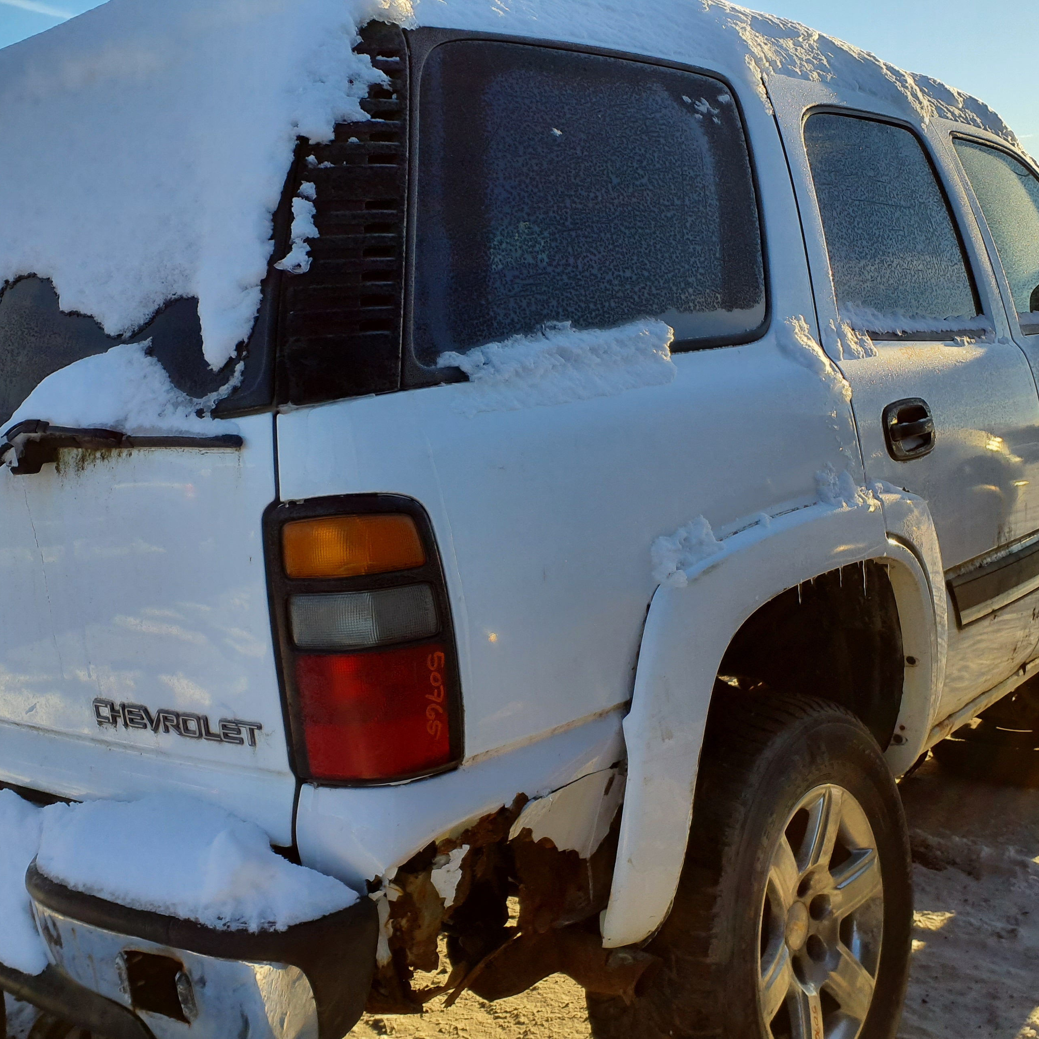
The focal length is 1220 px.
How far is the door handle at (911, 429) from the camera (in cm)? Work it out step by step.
Endpoints: (907, 398), (907, 460)
True size ≈ 11.4 cm
Size in pixels = 460 − 398 = 62 px
Depth = focal length × true size ÷ size in pixels = 1220 × 11.4 ÷ 62 = 224.3 cm
